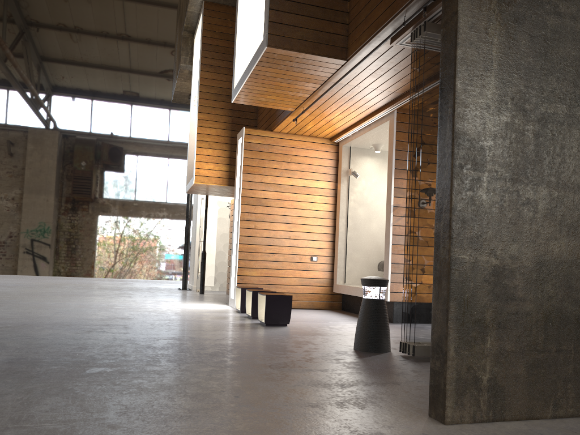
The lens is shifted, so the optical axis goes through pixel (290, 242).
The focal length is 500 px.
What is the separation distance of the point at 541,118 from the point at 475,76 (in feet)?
1.53

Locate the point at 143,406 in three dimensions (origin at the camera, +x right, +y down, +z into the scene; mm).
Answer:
(-760, 850, 2603)

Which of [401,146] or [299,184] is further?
[299,184]

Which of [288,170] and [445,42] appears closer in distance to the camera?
[445,42]

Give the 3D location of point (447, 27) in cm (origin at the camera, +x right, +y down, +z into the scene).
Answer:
(84, -116, 269)

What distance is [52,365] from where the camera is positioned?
346 centimetres

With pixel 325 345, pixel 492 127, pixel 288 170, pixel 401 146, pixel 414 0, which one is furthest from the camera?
pixel 288 170

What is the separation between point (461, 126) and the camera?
2.59 m

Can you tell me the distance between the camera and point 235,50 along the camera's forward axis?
712cm

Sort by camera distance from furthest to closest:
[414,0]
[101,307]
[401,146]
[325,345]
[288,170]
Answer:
[288,170], [101,307], [401,146], [325,345], [414,0]

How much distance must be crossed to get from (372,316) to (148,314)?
3.58 m

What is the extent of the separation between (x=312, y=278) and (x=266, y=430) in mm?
6547

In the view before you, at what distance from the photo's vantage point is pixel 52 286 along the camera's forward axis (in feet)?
38.7

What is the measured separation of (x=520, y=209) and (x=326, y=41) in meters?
3.59

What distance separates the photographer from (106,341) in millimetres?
4556

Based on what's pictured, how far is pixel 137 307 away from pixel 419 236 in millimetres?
5034

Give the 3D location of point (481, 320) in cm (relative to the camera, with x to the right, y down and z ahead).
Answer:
(99, 40, 260)

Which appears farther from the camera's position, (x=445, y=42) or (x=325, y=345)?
(x=325, y=345)

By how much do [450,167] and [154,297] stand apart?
828cm

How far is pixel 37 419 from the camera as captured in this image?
7.60 ft

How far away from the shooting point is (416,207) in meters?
4.48

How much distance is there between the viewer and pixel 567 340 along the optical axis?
2.76 meters

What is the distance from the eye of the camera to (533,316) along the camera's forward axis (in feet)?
8.84
